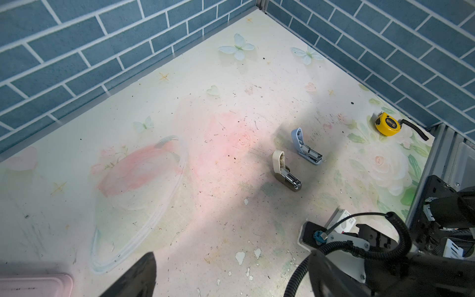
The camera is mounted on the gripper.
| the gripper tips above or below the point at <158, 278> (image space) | Above. |
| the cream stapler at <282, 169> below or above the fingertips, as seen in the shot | Above. |
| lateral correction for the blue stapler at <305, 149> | Right. |
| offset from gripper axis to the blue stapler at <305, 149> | Right by 18.6 centimeters, down by 6.9 centimeters. |
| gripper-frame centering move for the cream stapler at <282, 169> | Right by 12.0 centimeters, down by 9.6 centimeters. |
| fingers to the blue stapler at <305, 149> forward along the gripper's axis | 31.1 centimeters. |
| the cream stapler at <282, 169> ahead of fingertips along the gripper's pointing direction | 26.4 centimeters. |
